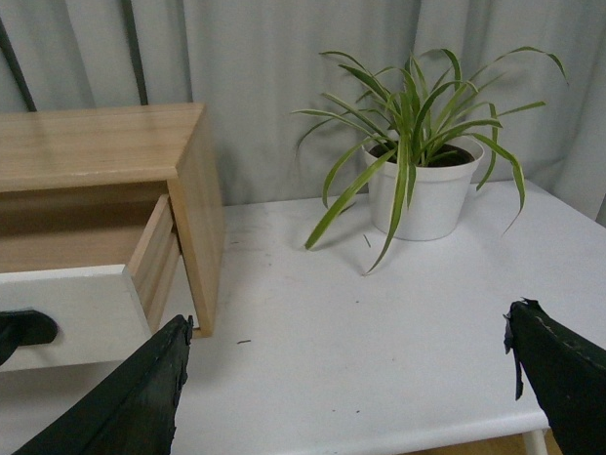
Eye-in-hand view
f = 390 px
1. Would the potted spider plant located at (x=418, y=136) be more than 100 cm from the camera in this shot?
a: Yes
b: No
b
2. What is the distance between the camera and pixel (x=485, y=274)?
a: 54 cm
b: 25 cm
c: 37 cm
a
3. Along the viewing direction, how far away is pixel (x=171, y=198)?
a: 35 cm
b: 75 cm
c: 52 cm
a
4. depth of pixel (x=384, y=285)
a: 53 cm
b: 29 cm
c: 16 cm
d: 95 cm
a
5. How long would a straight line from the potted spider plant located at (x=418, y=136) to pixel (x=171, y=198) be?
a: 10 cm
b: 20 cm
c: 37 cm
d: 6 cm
c
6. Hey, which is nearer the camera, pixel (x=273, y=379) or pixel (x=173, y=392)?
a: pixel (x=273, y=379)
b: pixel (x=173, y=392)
b
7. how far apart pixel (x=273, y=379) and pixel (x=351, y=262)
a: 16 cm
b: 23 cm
b
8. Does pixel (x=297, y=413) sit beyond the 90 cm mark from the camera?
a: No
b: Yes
a
